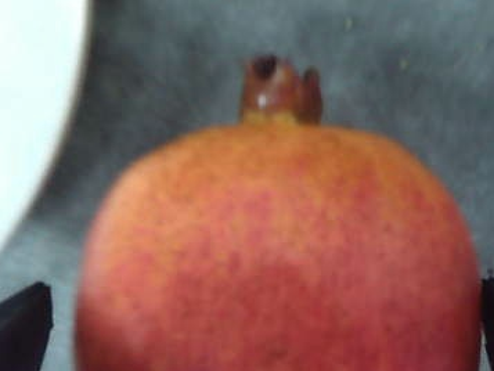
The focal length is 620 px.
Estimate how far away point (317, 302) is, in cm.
8.6
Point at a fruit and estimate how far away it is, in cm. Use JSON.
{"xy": [277, 302], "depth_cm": 8.6}
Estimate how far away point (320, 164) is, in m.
0.096
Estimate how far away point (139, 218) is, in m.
0.095
